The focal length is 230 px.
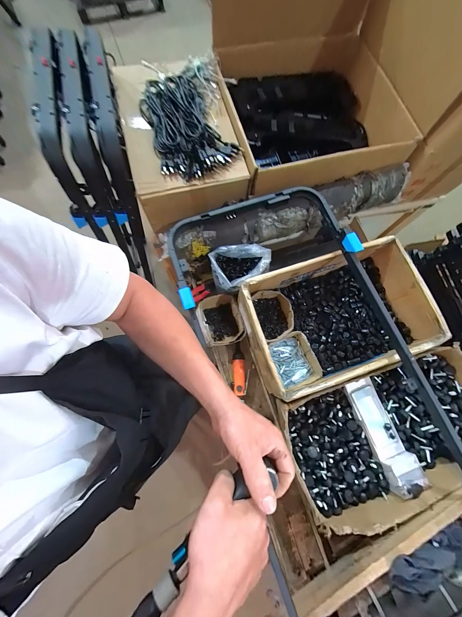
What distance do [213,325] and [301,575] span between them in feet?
2.514

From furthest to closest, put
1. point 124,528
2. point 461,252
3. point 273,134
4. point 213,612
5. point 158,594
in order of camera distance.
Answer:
1. point 461,252
2. point 273,134
3. point 124,528
4. point 158,594
5. point 213,612

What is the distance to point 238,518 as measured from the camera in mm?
265

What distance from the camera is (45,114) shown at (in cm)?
55.5

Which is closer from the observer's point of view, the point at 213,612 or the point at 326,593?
the point at 213,612

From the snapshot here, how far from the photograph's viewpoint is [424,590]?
1.603 feet

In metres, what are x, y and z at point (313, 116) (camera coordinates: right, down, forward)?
(0.311, -0.725, 0.872)

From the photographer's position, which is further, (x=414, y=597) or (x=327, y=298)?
(x=327, y=298)

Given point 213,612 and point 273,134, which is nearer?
point 213,612

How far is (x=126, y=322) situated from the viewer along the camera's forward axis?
370 mm

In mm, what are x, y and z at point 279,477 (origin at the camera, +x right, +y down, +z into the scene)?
(67, 234, 318)

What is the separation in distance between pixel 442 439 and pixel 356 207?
74.4 centimetres

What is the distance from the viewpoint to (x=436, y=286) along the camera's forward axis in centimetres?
145.4

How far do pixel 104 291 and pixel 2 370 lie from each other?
5.04 inches

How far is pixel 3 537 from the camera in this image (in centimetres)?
19.5

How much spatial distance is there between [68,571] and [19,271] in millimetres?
874

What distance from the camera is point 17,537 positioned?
0.662 ft

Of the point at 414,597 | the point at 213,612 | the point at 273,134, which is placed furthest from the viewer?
the point at 273,134

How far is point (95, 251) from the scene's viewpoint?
286mm

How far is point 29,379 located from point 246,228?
0.637 m

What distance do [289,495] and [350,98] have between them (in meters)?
1.392

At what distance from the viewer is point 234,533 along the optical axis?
0.252m

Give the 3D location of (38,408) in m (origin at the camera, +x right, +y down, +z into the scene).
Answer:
(-0.177, 0.092, 0.212)
